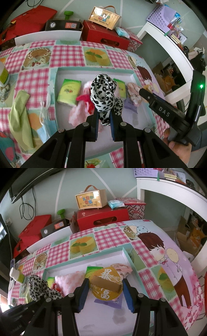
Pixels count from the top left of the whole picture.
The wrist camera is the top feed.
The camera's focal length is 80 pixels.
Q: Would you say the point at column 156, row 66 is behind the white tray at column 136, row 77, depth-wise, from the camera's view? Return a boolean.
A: true
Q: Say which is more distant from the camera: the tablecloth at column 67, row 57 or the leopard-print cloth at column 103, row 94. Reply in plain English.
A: The more distant is the tablecloth.
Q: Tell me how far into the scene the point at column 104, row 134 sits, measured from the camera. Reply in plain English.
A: 17.8 cm, roughly.
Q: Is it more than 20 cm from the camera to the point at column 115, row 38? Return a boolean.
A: true
